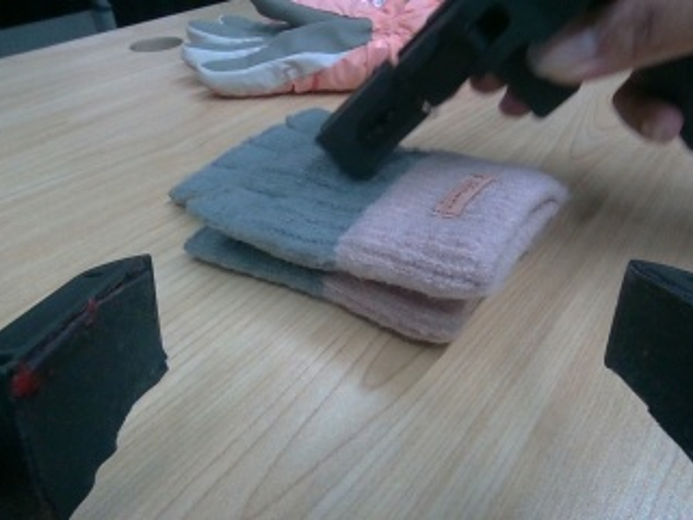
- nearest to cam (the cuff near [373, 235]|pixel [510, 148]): the cuff near [373, 235]
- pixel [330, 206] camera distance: 18 cm
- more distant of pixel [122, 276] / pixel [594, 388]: pixel [594, 388]
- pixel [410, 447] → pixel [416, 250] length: 6 cm
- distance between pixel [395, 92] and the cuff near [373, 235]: 5 cm
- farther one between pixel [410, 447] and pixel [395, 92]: pixel [395, 92]
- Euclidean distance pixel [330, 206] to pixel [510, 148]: 14 cm
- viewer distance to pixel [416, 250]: 15 cm
